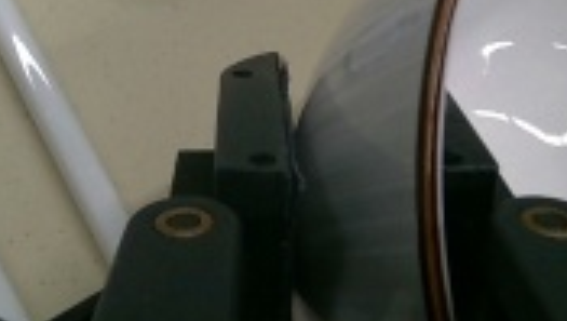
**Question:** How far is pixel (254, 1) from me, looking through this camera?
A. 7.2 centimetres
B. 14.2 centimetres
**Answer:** B.

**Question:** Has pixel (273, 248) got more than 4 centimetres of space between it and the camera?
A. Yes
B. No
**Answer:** A.

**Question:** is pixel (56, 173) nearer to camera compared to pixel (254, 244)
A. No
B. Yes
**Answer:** A.

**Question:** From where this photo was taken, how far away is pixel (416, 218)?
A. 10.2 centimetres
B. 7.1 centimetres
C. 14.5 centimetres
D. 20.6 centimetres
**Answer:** B.

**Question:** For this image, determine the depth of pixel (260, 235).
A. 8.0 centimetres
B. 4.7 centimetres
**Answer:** A.

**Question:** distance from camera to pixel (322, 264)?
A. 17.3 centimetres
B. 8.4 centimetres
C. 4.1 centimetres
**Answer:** B.

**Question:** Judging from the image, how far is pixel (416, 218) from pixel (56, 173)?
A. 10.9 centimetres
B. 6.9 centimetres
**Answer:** B.

